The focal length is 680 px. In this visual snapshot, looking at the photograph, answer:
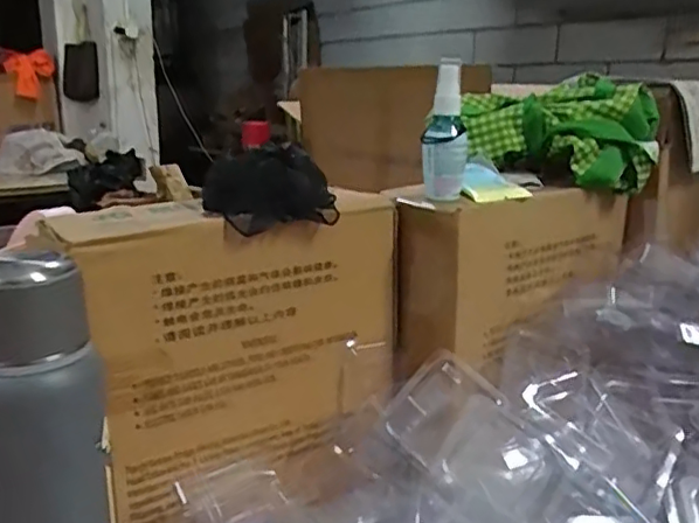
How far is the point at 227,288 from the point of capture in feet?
1.760

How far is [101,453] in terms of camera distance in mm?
426

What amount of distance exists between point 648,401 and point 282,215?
35.0 cm

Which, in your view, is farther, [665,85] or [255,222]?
[665,85]

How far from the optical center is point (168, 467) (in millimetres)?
539

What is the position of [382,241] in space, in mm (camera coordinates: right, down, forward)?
(30, -18, 605)

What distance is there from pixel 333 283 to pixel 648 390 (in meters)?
0.288

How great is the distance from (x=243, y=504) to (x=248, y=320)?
0.158 meters

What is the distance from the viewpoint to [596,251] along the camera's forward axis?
729mm

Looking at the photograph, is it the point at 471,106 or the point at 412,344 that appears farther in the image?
the point at 471,106

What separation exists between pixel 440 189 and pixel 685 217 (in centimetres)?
32.8

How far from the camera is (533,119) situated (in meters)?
0.701

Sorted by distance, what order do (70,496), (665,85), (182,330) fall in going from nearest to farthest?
(70,496) → (182,330) → (665,85)

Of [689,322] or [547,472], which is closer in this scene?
[547,472]

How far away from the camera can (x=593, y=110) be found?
0.689 metres

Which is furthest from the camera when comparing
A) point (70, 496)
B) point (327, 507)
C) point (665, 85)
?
point (665, 85)

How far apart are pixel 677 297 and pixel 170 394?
1.574ft

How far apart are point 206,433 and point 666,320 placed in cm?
44.6

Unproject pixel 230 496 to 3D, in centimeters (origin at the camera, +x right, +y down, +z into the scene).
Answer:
(-9.9, 19.7, 56.9)

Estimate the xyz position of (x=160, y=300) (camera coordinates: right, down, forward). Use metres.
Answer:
(-0.140, 0.029, 0.505)

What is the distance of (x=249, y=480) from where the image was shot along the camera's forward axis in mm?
575

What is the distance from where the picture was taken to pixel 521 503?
21.27 inches

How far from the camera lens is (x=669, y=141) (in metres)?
0.728
